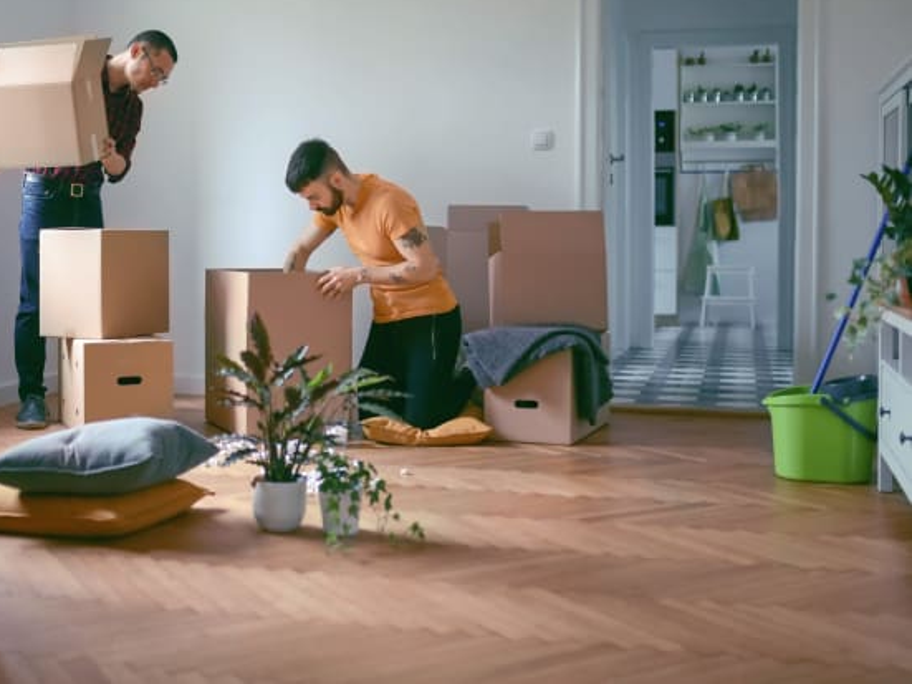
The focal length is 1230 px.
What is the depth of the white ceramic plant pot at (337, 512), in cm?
263.1
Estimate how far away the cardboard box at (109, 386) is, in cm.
404.7
